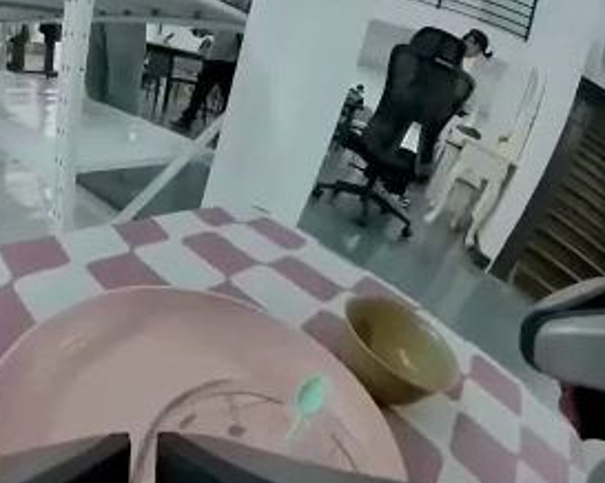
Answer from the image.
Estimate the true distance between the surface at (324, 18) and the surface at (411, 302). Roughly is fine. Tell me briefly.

Straight-line distance, the surface at (324, 18) to the surface at (411, 302): 640mm.

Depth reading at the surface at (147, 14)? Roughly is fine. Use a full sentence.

The surface at (147, 14) appears at a camera distance of 1040mm.

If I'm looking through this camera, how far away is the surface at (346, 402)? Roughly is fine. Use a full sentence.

Along the camera's viewing axis, the surface at (346, 402) is 238mm out.

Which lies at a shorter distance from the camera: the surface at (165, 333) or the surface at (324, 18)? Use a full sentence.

Between the surface at (324, 18) and the surface at (165, 333), the nearer to the camera turns out to be the surface at (165, 333).

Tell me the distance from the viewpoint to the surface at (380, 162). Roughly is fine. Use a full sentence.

Measured from the camera, the surface at (380, 162) is 2086mm away.

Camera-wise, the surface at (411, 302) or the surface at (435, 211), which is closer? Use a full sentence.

Comparing the surface at (411, 302) and the surface at (435, 211), the smaller distance from the camera belongs to the surface at (411, 302).

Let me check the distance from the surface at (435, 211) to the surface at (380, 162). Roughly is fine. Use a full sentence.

Measured point to point, the surface at (435, 211) and the surface at (380, 162) are 1167mm apart.

